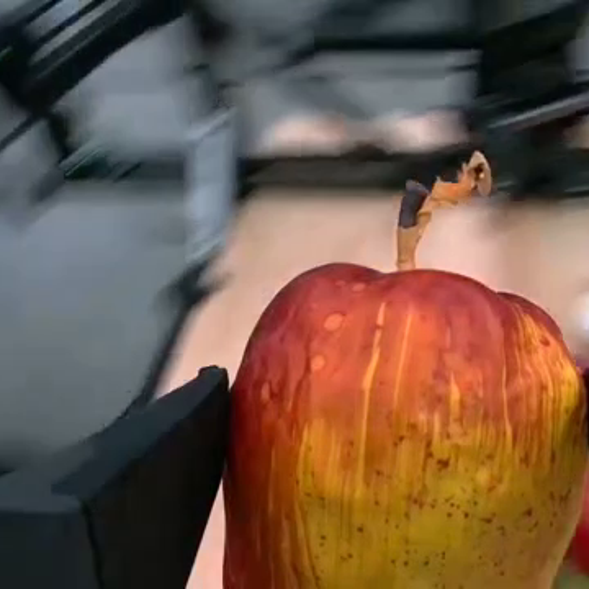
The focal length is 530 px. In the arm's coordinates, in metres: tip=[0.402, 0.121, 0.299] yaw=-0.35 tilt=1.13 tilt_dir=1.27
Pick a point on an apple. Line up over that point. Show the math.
Apple: at (406, 434)
Spot straight below the gripper: (414, 387)
Offset right in the picture ≈ -0.002 m
Offset up in the picture ≈ -0.021 m
Picture right, in the arm's axes = (cos(yaw), sin(yaw)) = (cos(-0.35), sin(-0.35)) = (0.939, -0.343)
Picture up, in the arm's axes = (-sin(yaw), cos(yaw)) = (0.343, 0.939)
Move = offset right × picture right + offset up × picture up = -0.002 × (0.939, -0.343) + (-0.021) × (0.343, 0.939) = (-0.009, -0.019) m
Target = tip + move = (0.402, 0.121) + (-0.009, -0.019) = (0.393, 0.102) m
Length of the move = √((-0.009)² + (-0.019)²) = 0.021 m
Already lined up (within 0.02 m)? 0.021 ≥ 0.02, so no
